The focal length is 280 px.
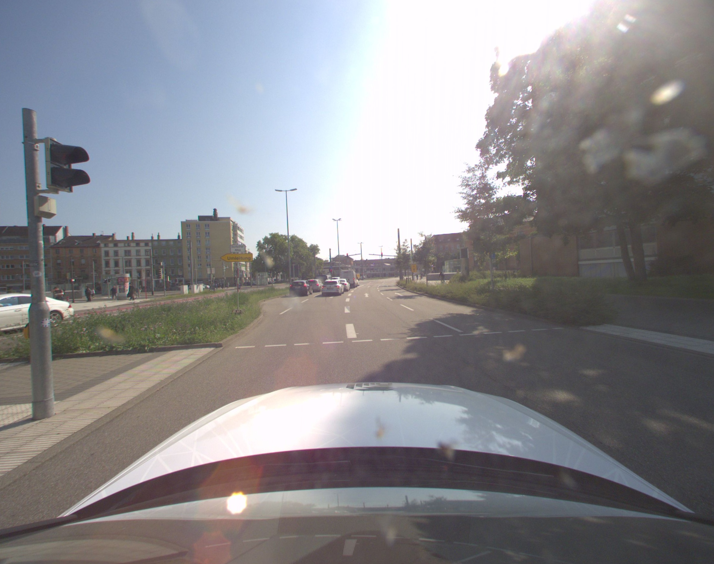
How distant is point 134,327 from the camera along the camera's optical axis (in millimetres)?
7688

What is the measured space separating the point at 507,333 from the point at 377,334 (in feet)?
11.0

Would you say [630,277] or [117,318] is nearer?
[117,318]

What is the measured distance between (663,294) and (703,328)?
6777 mm

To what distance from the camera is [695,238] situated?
19375 millimetres

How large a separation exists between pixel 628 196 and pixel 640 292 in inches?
175

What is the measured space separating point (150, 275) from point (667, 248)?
60.9 m

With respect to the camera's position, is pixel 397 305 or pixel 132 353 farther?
pixel 397 305

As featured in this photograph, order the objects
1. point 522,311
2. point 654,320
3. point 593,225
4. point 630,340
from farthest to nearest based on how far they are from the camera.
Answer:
point 593,225, point 522,311, point 654,320, point 630,340

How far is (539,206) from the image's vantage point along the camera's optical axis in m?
16.7

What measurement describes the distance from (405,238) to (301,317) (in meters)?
27.4

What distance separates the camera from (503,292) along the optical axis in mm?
11274

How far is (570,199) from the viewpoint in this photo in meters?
14.0

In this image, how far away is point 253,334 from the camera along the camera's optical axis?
26.7 ft

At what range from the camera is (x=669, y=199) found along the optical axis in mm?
9869

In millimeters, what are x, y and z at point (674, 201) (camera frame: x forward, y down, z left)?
(9713, -2849, -11403)

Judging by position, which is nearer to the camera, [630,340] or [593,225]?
[630,340]

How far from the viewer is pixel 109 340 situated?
22.9 ft

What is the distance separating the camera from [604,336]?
21.4ft

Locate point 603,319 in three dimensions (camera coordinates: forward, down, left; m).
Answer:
(7.60, 1.03, -6.81)

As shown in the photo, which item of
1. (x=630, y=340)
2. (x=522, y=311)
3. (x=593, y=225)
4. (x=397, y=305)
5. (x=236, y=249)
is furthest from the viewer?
(x=593, y=225)

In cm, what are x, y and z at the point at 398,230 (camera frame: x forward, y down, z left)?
(5591, -1023, -830)

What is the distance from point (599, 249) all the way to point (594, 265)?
1.44 metres
